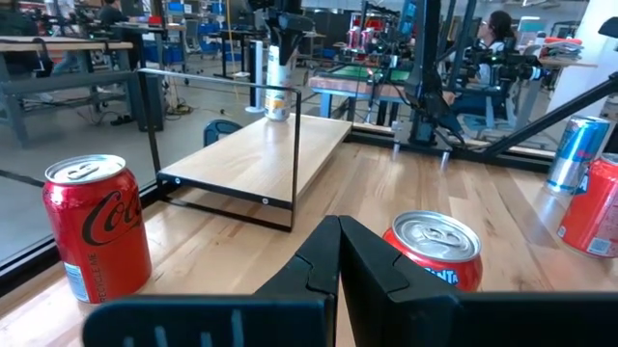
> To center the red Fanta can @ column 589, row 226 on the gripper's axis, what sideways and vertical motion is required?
To line the gripper up with the red Fanta can @ column 589, row 226 in its own frame, it should move 332 millimeters to the right and 132 millimeters down.
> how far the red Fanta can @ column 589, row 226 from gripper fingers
About 432 millimeters from the red Fanta can @ column 589, row 226.
